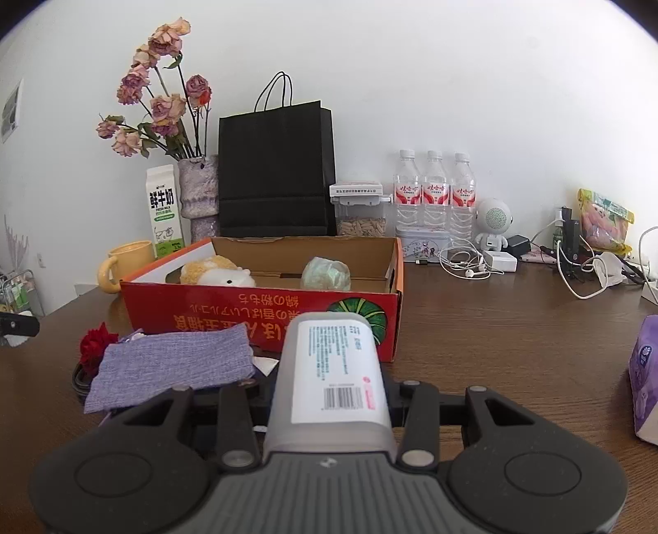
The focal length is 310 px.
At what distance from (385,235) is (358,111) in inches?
11.91

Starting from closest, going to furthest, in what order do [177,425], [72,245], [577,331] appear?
[177,425] < [577,331] < [72,245]

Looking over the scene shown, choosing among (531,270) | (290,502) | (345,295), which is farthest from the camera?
(531,270)

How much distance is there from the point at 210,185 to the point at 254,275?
291 mm

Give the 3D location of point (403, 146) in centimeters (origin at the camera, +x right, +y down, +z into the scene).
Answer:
(16.7, -33.9, 61.8)

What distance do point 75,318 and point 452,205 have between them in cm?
76.2

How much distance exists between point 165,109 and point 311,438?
0.684 meters

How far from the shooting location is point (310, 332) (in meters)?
0.107

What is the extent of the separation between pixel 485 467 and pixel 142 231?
3.514ft

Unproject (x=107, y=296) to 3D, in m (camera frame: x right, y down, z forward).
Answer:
(-0.419, -0.001, 0.469)

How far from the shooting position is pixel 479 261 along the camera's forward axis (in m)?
0.525

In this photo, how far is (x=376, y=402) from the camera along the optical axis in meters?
0.080

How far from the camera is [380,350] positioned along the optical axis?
27.4cm

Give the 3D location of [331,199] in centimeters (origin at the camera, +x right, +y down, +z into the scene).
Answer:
(0.4, -18.7, 56.6)

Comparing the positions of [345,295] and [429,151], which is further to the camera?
[429,151]

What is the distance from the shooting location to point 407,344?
30.9cm

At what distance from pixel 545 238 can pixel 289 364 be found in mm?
751

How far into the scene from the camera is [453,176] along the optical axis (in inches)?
23.41

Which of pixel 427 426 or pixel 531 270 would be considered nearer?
pixel 427 426

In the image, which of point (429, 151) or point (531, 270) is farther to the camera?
point (429, 151)

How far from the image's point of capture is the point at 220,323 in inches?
11.74

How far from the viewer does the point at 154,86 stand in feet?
2.136

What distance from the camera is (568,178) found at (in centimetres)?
53.9
